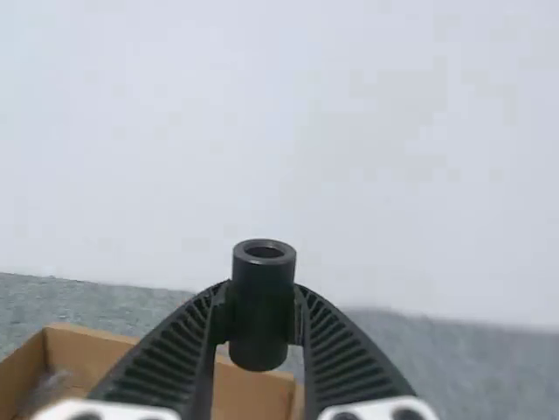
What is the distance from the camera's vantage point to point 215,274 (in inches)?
19.57

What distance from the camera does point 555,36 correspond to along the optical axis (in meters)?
0.39

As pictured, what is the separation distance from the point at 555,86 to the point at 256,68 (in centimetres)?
31.1

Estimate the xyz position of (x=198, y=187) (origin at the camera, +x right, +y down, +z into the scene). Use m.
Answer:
(-0.088, -0.022, 0.449)

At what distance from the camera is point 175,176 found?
0.44 m

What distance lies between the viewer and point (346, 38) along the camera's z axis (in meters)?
0.38

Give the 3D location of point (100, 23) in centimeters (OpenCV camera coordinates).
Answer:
(-16.7, -17.5, 37.7)

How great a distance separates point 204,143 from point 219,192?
5.9cm

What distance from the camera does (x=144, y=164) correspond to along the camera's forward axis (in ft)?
1.41

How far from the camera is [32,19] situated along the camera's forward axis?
37.6 centimetres

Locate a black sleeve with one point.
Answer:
[263, 306]

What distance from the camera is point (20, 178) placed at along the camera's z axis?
0.43 meters

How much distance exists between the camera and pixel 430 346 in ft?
1.52

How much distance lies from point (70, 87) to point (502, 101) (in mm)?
445

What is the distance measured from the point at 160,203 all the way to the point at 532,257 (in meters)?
0.45
